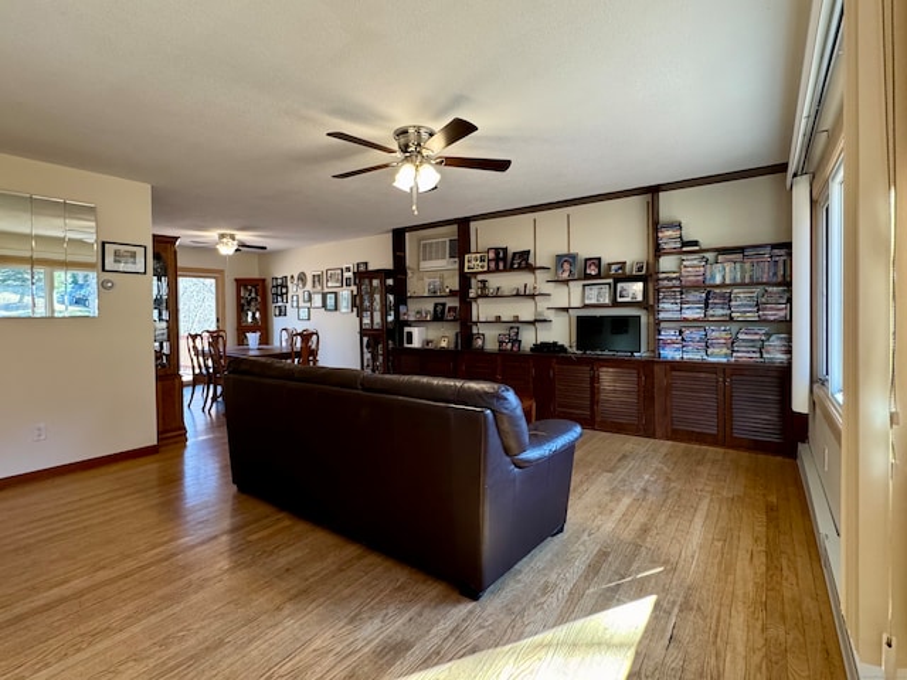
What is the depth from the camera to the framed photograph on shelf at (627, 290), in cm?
463.7
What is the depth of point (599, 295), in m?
4.86
